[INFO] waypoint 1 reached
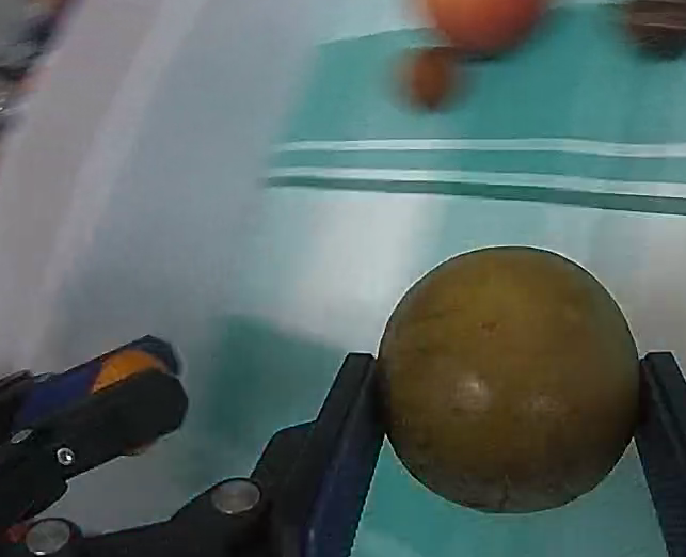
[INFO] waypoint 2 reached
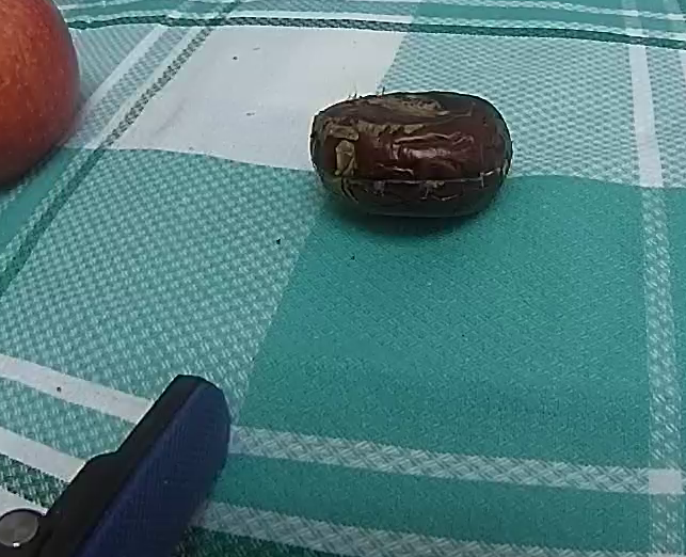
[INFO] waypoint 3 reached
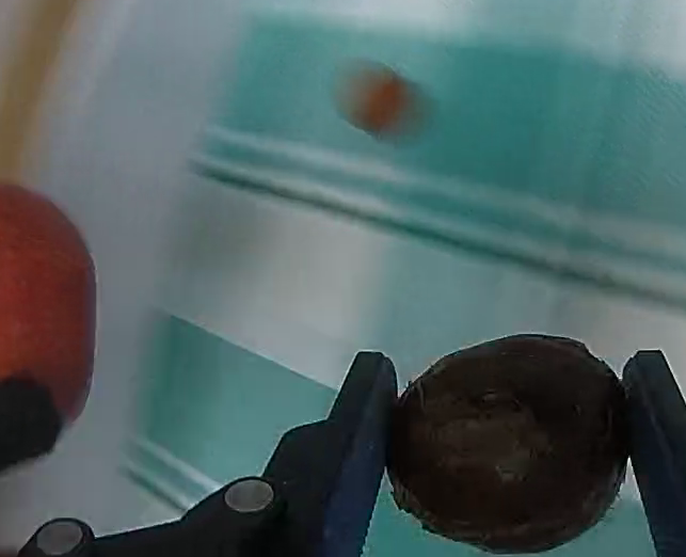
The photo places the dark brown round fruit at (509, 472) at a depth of eleven centimetres.
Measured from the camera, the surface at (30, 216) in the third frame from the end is fifty-seven centimetres away.
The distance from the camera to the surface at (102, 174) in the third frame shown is thirty-two centimetres.
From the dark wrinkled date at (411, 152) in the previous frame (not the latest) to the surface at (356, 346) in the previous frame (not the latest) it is four centimetres.
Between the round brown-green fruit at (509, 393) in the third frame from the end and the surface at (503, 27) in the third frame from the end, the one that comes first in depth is the round brown-green fruit at (509, 393) in the third frame from the end.
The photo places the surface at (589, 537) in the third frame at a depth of twenty-three centimetres.
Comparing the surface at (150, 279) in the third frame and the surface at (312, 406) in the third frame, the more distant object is the surface at (150, 279) in the third frame.
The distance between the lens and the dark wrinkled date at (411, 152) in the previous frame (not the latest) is thirteen centimetres.
